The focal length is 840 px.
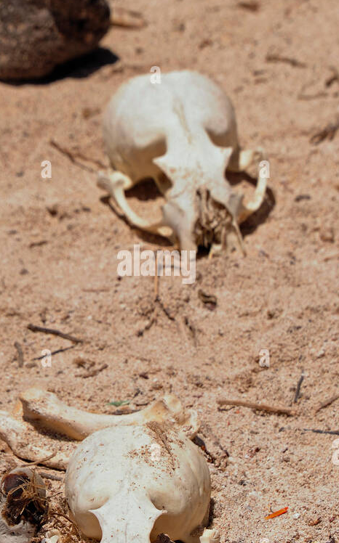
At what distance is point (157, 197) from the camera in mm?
5448

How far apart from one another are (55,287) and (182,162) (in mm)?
1005

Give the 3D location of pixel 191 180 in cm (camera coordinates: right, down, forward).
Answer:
(12, -51, 472)

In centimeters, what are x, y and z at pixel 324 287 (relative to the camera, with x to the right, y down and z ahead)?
(84, 9, 455)

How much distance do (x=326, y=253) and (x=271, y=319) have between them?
0.75 m

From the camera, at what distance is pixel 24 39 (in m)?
6.54

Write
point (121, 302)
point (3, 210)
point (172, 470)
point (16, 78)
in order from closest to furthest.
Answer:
point (172, 470) → point (121, 302) → point (3, 210) → point (16, 78)

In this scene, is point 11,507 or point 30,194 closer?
point 11,507

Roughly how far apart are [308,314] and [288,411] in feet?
2.37

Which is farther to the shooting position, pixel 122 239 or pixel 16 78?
pixel 16 78

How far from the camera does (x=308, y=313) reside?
4.32m

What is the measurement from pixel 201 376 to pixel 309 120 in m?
2.76

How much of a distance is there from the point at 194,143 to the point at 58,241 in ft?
3.30

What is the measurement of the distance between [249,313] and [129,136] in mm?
1384

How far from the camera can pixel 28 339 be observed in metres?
4.23

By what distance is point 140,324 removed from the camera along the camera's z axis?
431 cm

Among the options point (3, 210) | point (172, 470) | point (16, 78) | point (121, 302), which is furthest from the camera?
point (16, 78)

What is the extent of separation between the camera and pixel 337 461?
11.4ft

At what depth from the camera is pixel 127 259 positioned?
4830 millimetres

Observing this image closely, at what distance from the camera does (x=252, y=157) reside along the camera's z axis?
5.39 metres

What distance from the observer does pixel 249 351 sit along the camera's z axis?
13.5 ft

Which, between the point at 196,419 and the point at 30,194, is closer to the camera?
the point at 196,419

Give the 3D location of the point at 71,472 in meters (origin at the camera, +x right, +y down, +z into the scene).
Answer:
(-0.36, 0.75, 3.09)
